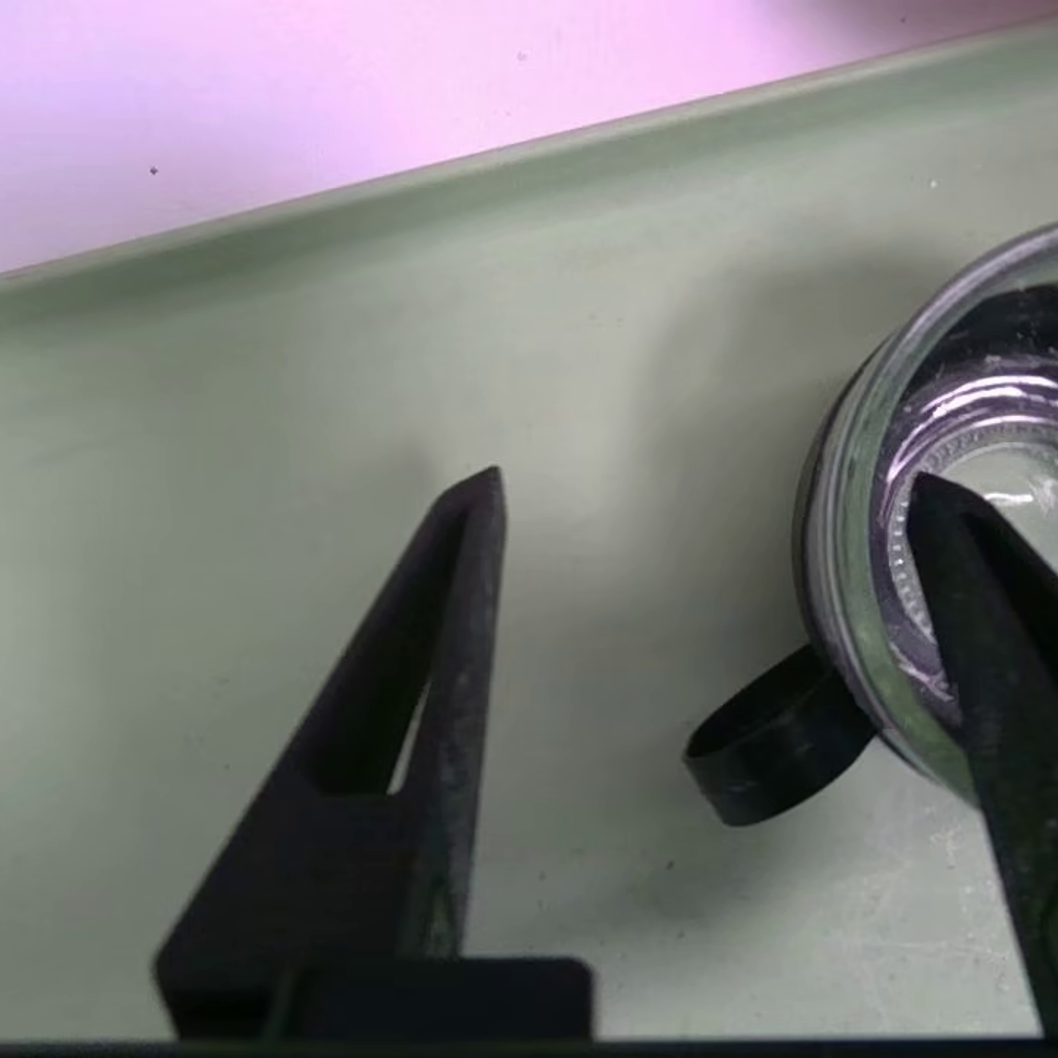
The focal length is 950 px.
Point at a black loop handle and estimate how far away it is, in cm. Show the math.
Pixel: (767, 750)
Edges: (739, 692), (814, 794)
Size in pixels = sqrt((814 - 739)**2 + (794 - 692)**2) = 127 px
Real size ~ 1.8 cm
Distance from the camera = focal length * real size / size in pixels = 950 * 1.8 / 127 = 13.5 cm
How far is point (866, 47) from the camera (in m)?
0.166
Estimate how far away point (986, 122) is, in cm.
16.3
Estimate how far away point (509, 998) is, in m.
0.064
